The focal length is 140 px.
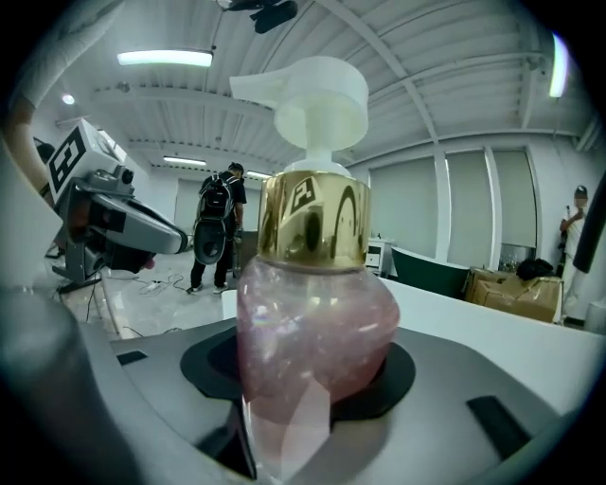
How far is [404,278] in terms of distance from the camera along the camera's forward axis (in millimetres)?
1902

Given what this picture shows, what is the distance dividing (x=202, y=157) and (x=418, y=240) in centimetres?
550.4

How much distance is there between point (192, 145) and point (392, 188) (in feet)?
16.25

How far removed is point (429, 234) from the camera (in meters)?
2.13

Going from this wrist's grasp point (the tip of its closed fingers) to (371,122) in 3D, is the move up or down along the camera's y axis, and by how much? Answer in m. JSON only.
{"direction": "up", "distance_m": 2.200}

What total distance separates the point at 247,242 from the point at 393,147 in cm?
326.6

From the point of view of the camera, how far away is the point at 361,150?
290.4cm

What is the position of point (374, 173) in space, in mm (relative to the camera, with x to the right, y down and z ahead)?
(1759, -1671, 3070)

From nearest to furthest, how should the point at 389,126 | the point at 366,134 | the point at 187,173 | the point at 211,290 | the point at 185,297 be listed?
the point at 185,297 < the point at 211,290 < the point at 389,126 < the point at 366,134 < the point at 187,173

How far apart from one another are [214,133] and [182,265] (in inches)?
113.03

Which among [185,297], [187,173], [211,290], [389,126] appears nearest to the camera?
[185,297]

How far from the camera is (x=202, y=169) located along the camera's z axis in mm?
4179

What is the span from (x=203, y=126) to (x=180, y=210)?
3385 mm

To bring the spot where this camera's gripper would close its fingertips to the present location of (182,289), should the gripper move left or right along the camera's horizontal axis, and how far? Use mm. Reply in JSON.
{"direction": "left", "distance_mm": 1468}

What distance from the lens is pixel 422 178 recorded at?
7.131 feet

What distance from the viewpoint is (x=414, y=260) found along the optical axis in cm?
172.5

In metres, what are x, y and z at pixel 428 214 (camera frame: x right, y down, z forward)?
(2.358, -0.520, 2.134)

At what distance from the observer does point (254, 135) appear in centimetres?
262.1

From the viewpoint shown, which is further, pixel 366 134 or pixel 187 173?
pixel 187 173

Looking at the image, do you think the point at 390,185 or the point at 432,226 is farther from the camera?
the point at 390,185

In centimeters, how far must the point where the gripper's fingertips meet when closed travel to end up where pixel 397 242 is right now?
321.9

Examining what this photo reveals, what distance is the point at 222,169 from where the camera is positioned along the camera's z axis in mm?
4164

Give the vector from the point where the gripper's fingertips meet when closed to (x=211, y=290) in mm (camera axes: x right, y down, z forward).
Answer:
(-1100, 534, 1422)

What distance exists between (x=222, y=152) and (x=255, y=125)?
150.2 cm

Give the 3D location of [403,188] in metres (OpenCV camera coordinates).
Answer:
(2.121, -1.136, 2.512)

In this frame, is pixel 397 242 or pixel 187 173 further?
pixel 187 173

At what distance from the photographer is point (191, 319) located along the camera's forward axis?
965mm
